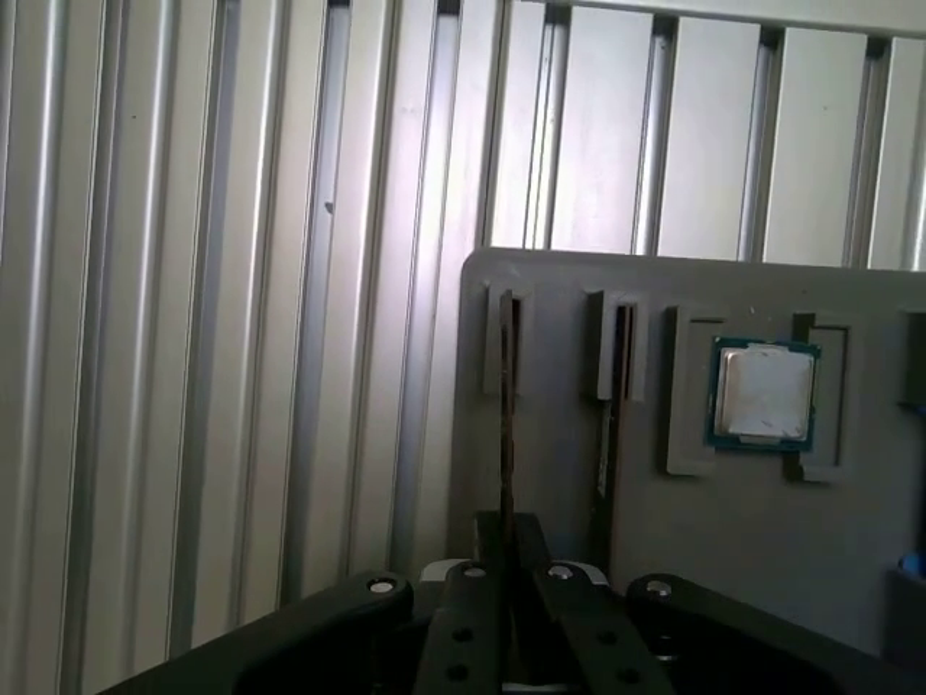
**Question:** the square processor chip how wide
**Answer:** Roughly 0.035 m

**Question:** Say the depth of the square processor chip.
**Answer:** Roughly 0.190 m

